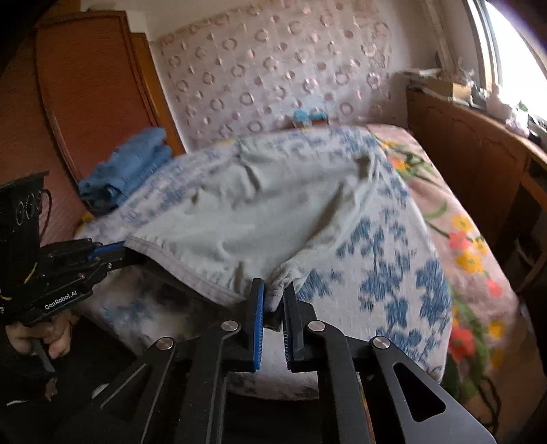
Tell me how much more distant pixel (196,121) is than pixel (301,368). Use meters. Tell me briefly.

The extra depth of pixel (196,121) over pixel (301,368) is 1.94 metres.

Please identify which of pixel (362,74) and pixel (241,318) is nearest the camera. Tell me briefly.

The nearer to the camera, of pixel (362,74) and pixel (241,318), is pixel (241,318).

Distance of pixel (169,371) from the lens, in meters? Tell me briefly.

From the lens, pixel (169,371) is about 0.06 metres away.

